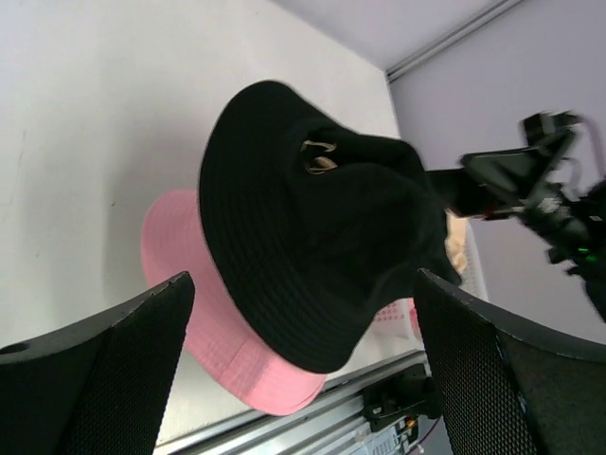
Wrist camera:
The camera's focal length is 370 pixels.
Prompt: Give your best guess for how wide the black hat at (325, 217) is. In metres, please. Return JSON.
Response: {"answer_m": 0.181}

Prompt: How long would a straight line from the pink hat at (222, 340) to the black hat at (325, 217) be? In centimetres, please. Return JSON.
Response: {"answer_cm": 13.4}

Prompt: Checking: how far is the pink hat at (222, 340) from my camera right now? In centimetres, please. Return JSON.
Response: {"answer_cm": 30.4}

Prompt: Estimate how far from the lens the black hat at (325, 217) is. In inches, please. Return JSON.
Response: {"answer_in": 10.9}

